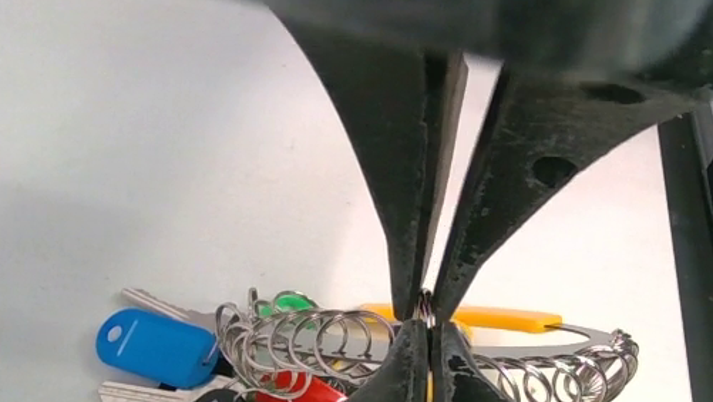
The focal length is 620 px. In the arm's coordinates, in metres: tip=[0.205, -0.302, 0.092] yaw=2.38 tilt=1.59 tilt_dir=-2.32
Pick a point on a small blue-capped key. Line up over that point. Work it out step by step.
Small blue-capped key: at (147, 342)
Spot straight below the gripper: (430, 325)
Gap right in the picture ~ -0.089 m
Gap up in the picture ~ 0.031 m (measured in the arm's xy plane; from this camera angle, the point appears below the landing spot)
Picture right, in the arm's axes = (cos(yaw), sin(yaw)) = (cos(2.38), sin(2.38)) = (-0.724, 0.690)
Picture up, in the arm's axes = (-sin(yaw), cos(yaw)) = (-0.690, -0.724)
Move = gap right * picture right + gap up * picture up = -0.089 * (-0.724, 0.690) + 0.031 * (-0.690, -0.724) = (0.043, -0.084) m
Goal = tip + move = (0.205, -0.302) + (0.043, -0.084) = (0.248, -0.386) m
Distance to move = sqrt(0.043**2 + (-0.084)**2) = 0.094 m
Lined up to begin with (within 0.02 m)? 0.094 >= 0.02, so no
